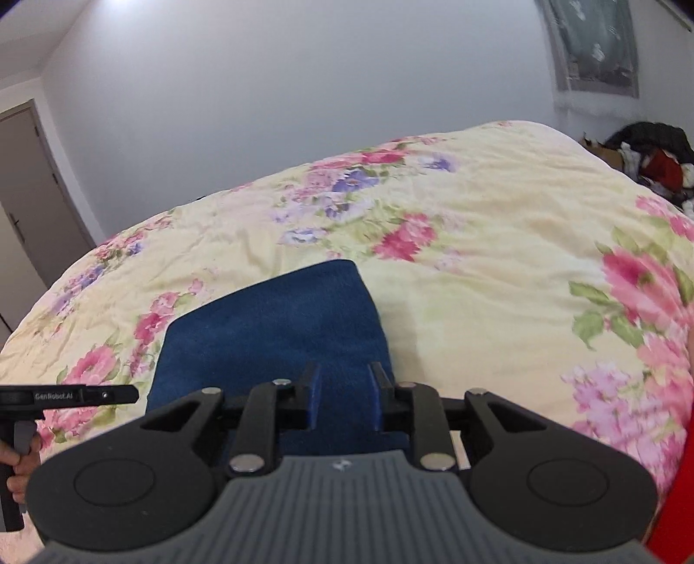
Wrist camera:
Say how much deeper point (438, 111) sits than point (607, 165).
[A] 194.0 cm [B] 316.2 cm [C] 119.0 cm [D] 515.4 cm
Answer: C
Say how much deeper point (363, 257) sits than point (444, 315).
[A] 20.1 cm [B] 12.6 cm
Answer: B
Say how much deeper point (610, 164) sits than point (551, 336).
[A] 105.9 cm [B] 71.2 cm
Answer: A
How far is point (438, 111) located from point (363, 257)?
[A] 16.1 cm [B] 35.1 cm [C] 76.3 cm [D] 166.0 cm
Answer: D
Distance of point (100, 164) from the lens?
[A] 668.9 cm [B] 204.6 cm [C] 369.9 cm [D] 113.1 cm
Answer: B
